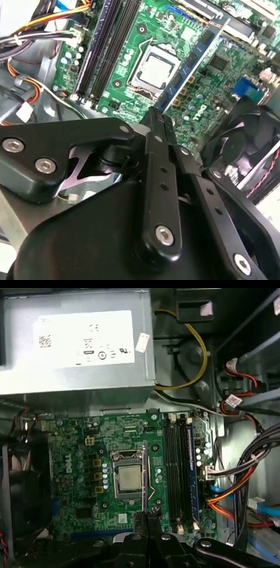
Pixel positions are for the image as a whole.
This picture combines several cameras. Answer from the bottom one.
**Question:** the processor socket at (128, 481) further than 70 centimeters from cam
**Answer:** no

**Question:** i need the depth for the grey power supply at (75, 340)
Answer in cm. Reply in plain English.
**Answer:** 18.1 centimeters or so.

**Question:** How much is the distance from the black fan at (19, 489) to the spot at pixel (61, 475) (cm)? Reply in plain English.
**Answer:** The distance is about 11.8 centimeters.

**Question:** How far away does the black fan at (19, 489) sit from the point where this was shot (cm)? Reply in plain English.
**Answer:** The depth is 19.7 centimeters.

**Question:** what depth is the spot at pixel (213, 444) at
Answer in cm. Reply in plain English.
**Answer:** 33.7 centimeters or so.

